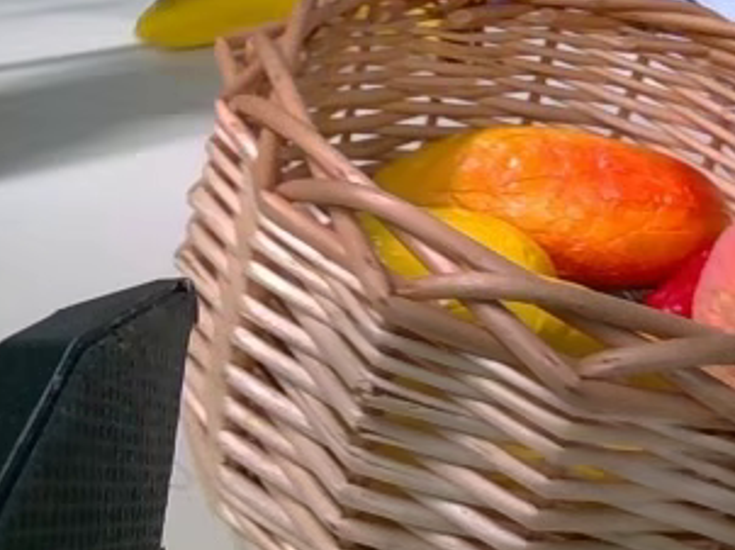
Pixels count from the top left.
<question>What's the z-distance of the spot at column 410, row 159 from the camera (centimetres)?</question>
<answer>30.2</answer>
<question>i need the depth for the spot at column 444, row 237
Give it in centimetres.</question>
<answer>16.4</answer>
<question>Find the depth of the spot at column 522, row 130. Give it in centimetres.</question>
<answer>30.6</answer>
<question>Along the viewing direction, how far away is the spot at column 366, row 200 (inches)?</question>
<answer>6.7</answer>
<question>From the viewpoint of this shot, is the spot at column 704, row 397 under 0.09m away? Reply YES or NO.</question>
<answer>NO</answer>
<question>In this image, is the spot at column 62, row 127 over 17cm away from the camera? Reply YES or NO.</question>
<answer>YES</answer>
